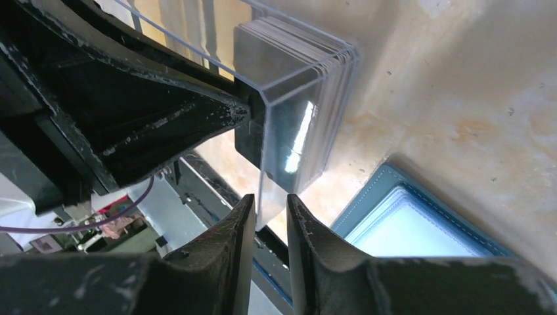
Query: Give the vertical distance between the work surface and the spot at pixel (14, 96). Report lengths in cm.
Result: It's 12.2 cm up.
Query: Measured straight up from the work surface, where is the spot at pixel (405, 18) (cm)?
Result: It's 0.0 cm up.
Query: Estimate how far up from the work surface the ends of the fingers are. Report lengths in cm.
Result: The tips are 5.3 cm up.
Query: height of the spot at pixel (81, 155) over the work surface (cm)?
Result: It's 11.4 cm up.
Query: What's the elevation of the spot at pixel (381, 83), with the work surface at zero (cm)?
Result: Its height is 0.0 cm.
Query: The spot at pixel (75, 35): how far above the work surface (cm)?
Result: It's 10.0 cm up.
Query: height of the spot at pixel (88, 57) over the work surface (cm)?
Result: Its height is 9.8 cm.
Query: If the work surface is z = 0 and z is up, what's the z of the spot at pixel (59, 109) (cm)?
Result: Its height is 11.3 cm.
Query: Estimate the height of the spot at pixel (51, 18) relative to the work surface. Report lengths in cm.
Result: It's 10.4 cm up.
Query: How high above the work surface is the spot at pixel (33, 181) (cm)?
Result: It's 13.1 cm up.
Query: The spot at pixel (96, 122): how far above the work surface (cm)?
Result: It's 10.2 cm up.
